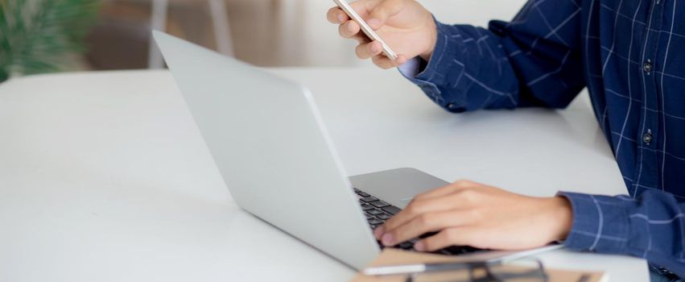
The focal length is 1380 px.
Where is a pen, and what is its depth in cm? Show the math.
Location: (418, 267)
Edges: (363, 271), (484, 263)
Size in the image = √((484 - 363)² + (271 - 263)²) = 121 px
True size ≈ 9.7 cm
Distance = focal length · true size / size in the image = 1380 · 9.7 / 121 = 110.6 cm
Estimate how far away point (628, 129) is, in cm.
161.5
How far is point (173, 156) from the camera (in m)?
1.51
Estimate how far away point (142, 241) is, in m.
1.26
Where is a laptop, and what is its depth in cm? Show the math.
Location: (291, 157)
Edges: (153, 31), (513, 257)
Size in the image = √((513 - 153)² + (257 - 31)²) = 425 px
True size ≈ 37.3 cm
Distance = focal length · true size / size in the image = 1380 · 37.3 / 425 = 121.1 cm
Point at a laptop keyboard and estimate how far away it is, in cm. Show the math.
Location: (386, 212)
Edges: (354, 191), (476, 250)
Size in the image = √((476 - 354)² + (250 - 191)²) = 136 px
True size ≈ 13.0 cm
Distance = focal length · true size / size in the image = 1380 · 13.0 / 136 = 131.9 cm
